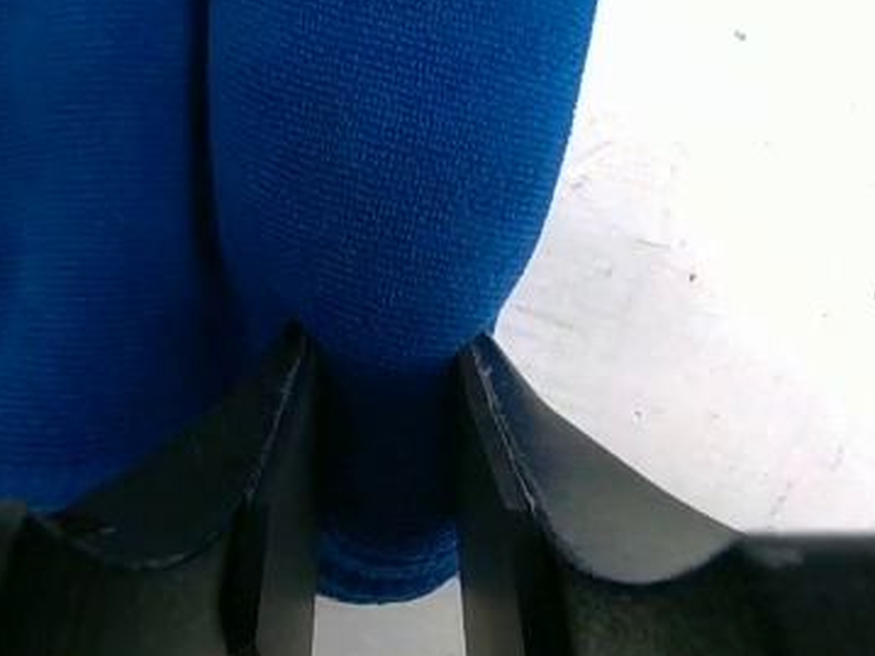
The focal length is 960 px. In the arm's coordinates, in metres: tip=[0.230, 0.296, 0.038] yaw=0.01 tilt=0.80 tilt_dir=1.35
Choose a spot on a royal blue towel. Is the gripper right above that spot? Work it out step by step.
Royal blue towel: pixel (98, 6)
Spot straight below the gripper: (388, 350)
Offset right in the image: about -0.042 m
Offset up in the image: about 0.052 m
Image right, in the arm's axes = (cos(yaw), sin(yaw)) = (cos(0.01), sin(0.01)) = (1.000, 0.010)
Image up, in the arm's axes = (-sin(yaw), cos(yaw)) = (-0.010, 1.000)
Move = offset right * image right + offset up * image up = -0.042 * (1.000, 0.010) + 0.052 * (-0.010, 1.000) = (-0.043, 0.052) m
New position = tip + move = (0.230, 0.296) + (-0.043, 0.052) = (0.187, 0.348) m
Length of the move = sqrt((-0.043)^2 + 0.052^2) = 0.067 m
Lined up (within 0.02 m)? 0.067 >= 0.02, so no
